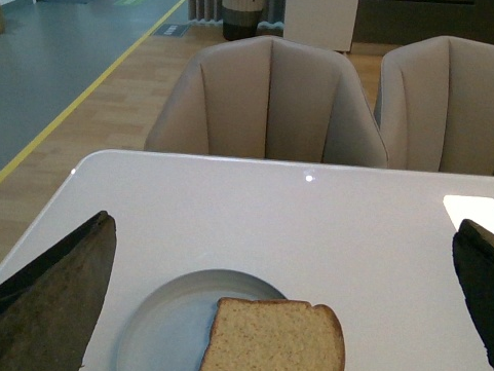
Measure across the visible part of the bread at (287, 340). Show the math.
Real span ≈ 13.5 cm
Opposite edges: (210, 340), (343, 340)
Span in pixels = 343 - 210 = 133 px
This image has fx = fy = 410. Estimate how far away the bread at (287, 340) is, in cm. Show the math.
Distance from the camera = focal length · real span / span in pixels = 410 · 13.5 / 133 = 41.6 cm
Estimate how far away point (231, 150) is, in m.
0.876
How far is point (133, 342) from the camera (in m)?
0.435
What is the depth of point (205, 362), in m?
0.404
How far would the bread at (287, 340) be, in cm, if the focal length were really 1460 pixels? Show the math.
Distance from the camera = focal length · real span / span in pixels = 1460 · 13.5 / 133 = 148.2 cm
